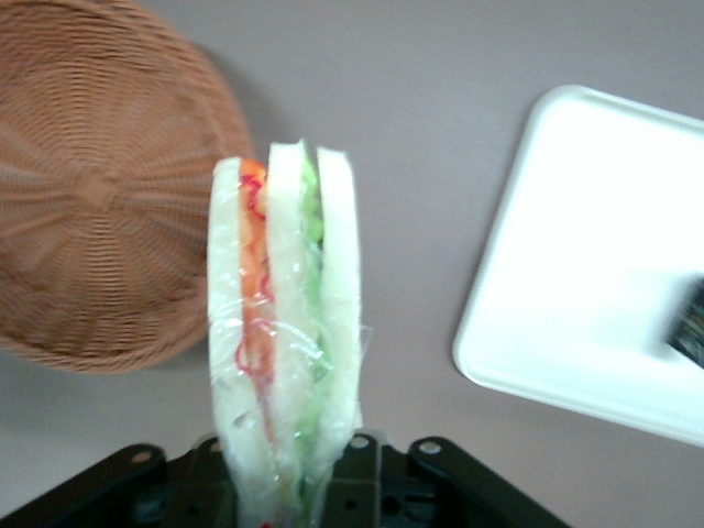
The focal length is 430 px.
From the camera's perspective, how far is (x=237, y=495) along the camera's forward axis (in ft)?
0.331

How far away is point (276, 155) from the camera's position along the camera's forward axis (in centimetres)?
12.5

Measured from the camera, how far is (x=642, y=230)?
1.194ft

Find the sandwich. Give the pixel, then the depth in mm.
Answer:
(285, 330), 105 mm

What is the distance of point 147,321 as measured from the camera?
0.376 metres

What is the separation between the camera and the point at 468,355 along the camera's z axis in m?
0.394

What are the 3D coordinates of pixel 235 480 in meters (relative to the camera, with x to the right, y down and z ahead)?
(-0.028, 0.049, 0.098)

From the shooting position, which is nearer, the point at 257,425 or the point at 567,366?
the point at 257,425

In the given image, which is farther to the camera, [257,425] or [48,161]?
[48,161]

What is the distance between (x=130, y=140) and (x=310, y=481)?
0.356 meters

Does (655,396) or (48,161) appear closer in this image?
(48,161)

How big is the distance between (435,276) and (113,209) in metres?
0.290

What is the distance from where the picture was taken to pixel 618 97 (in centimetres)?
34.4

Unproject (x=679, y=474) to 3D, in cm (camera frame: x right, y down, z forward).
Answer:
(31.4, 19.9, 41.2)

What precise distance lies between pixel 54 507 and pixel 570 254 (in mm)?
383

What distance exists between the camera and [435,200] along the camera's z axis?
1.207 ft

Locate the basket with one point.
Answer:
(99, 186)

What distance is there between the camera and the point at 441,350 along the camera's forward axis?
396 mm
